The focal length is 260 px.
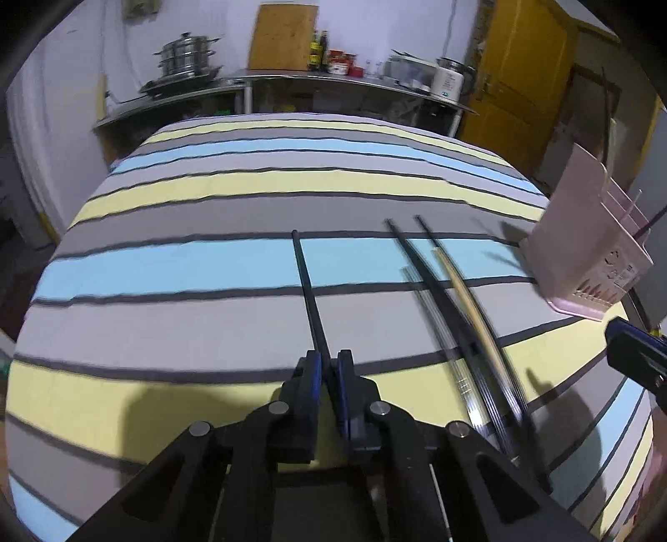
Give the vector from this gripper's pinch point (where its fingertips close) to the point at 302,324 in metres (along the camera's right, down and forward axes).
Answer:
(-0.015, -0.017, 0.009)

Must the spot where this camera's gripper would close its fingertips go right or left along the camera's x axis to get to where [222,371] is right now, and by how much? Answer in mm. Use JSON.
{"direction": "left", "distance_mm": 54}

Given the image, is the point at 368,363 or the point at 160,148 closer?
the point at 368,363

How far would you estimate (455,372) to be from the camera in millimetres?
132

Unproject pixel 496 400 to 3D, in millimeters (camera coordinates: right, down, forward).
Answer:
(101, 66, 121)

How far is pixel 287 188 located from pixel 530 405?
0.261 metres

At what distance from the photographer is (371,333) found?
14.2cm

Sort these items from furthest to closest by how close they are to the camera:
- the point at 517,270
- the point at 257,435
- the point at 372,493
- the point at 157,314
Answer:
1. the point at 517,270
2. the point at 157,314
3. the point at 372,493
4. the point at 257,435

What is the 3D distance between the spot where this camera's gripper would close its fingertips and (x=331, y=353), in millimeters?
3

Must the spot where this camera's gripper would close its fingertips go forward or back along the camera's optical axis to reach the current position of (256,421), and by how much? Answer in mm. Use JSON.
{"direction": "back", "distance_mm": 59}

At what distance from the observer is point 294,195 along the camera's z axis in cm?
21.2

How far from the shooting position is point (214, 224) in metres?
0.179

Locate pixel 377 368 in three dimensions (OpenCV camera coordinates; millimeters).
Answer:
(25, 41, 129)

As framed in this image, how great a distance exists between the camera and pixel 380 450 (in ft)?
0.216

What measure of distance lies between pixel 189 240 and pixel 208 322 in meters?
0.074

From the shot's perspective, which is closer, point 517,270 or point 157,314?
point 157,314

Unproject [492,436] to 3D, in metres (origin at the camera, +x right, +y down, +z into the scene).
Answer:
(0.093, 0.084, 0.108)

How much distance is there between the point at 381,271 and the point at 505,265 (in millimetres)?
129

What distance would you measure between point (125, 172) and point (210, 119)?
21.6 centimetres

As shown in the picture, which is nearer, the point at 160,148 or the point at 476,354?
the point at 476,354

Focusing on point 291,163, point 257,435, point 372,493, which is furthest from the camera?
point 291,163

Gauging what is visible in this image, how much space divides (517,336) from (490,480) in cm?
14.4

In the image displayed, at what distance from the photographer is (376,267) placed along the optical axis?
17.2 cm

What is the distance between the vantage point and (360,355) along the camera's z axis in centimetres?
13.3

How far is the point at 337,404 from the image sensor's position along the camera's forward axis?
0.114 meters

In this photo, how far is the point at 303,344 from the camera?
13.3 centimetres

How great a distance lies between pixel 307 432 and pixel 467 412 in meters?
0.098
